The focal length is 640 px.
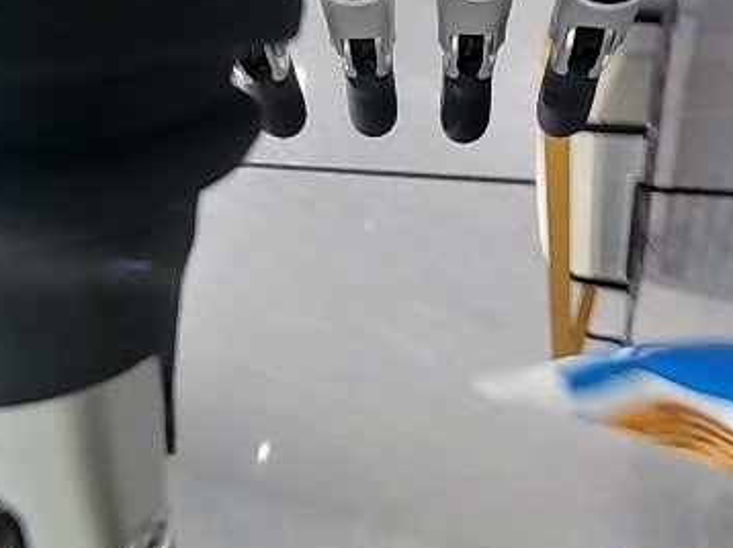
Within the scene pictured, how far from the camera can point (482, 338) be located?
27.26 inches

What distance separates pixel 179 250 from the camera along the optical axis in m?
0.073

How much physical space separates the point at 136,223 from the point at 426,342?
0.688m

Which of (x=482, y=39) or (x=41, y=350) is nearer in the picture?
(x=41, y=350)

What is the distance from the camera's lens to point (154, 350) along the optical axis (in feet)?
0.244

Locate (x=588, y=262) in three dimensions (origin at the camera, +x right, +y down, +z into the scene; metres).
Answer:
(0.130, -0.007, 0.370)

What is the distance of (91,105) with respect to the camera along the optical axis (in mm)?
58

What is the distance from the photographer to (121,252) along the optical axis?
0.066 metres

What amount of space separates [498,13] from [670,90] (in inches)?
10.81

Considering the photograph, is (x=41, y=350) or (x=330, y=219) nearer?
(x=41, y=350)

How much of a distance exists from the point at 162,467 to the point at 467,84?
0.132m

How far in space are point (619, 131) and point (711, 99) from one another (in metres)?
0.118

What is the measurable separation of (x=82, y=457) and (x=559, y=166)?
0.290m

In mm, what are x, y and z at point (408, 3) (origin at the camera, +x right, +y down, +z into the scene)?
(27, -175, 416)

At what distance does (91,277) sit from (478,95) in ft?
0.458

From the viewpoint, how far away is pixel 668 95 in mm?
380

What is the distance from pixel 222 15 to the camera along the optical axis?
0.208 ft

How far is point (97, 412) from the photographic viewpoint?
0.070 metres

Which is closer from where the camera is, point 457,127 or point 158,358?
point 158,358

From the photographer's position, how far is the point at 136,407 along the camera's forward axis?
7.4 cm

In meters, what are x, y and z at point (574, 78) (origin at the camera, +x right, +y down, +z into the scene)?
(0.051, -0.048, 0.156)

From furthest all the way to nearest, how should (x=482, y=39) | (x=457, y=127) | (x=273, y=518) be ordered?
(x=273, y=518)
(x=457, y=127)
(x=482, y=39)

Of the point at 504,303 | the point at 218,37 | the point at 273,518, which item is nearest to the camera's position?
the point at 218,37
